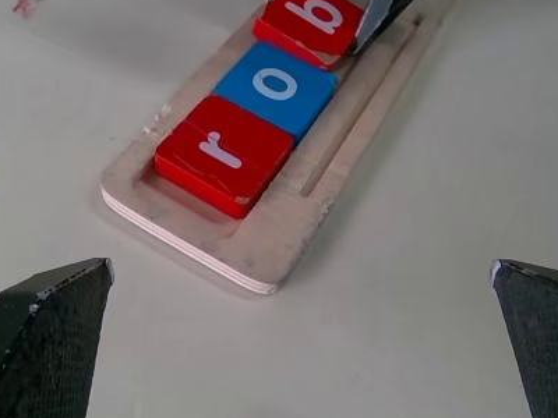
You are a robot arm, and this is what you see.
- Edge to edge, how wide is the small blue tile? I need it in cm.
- 3.0cm
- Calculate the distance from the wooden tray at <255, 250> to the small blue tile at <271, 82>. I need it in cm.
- 5.9cm
